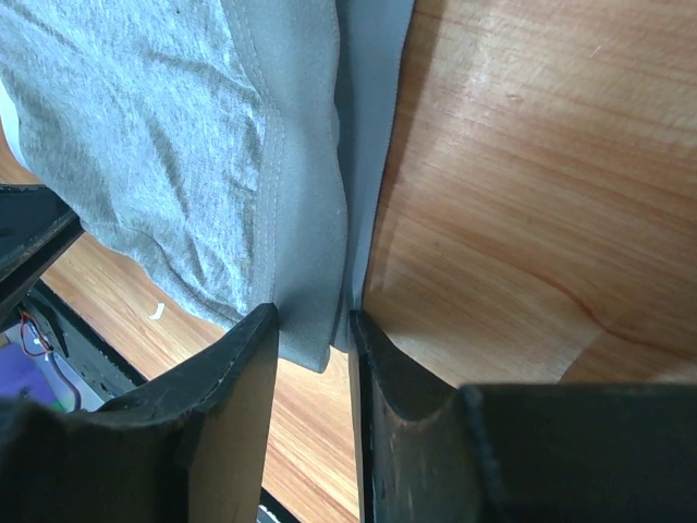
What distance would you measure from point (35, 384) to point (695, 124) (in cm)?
91.8

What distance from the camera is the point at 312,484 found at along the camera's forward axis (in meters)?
0.25

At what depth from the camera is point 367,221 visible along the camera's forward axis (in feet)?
0.41

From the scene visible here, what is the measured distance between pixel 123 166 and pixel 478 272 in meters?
0.14

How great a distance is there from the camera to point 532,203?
9.6 cm

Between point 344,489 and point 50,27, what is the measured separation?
23.2 cm

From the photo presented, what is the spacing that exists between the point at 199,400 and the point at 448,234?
0.07 meters

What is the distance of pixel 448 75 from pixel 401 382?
0.06 metres

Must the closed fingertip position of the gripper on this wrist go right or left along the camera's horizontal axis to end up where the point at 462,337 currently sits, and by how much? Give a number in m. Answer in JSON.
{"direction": "right", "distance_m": 0.042}

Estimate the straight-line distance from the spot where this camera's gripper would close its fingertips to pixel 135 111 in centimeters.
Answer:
9.6

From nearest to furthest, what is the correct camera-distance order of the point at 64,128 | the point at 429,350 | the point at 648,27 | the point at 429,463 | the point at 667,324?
the point at 429,463 < the point at 648,27 < the point at 667,324 < the point at 429,350 < the point at 64,128

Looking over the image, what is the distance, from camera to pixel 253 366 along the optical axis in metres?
0.10

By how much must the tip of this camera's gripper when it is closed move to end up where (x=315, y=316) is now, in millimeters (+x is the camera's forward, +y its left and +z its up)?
(5, -1, -1)

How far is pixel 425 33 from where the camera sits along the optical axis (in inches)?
3.64

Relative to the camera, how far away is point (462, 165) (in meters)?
0.10

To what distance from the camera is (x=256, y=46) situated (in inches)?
4.50

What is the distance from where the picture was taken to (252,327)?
120mm

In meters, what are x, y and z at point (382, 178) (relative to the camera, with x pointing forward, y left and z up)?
(0.117, -0.008, 0.021)

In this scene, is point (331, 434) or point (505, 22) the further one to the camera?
point (331, 434)

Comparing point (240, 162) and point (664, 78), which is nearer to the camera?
point (664, 78)

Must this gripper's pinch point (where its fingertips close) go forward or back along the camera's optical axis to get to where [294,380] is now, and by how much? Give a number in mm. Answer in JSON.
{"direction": "forward", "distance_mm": 52}

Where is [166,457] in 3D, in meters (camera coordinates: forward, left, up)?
(0.052, 0.021, -0.022)

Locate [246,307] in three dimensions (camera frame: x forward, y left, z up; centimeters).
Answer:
(17.4, 3.8, -1.7)

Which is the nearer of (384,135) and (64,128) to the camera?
(384,135)

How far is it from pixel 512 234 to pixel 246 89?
0.08m

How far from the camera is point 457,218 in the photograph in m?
0.11

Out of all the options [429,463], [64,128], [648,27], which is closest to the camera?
[429,463]
